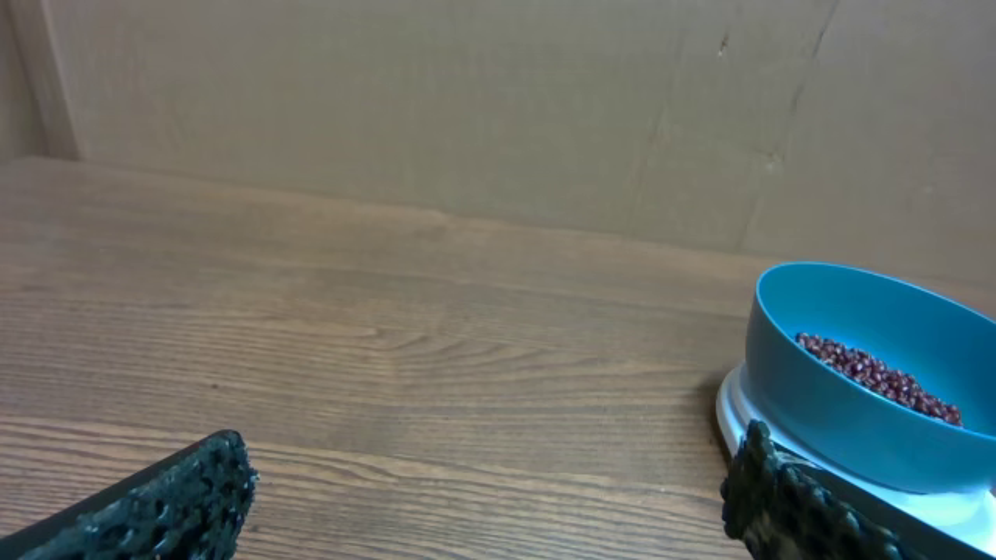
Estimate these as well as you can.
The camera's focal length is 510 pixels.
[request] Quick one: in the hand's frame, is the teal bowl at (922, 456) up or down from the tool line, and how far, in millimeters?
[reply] 113 millimeters down.
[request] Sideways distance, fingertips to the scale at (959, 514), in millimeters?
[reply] 254 millimeters right.
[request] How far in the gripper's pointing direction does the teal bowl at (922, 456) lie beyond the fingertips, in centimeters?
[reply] 11.2 centimeters.
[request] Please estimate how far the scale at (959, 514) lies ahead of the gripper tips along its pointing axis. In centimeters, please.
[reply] 12.2 centimeters.
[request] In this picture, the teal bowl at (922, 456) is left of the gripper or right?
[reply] Right.
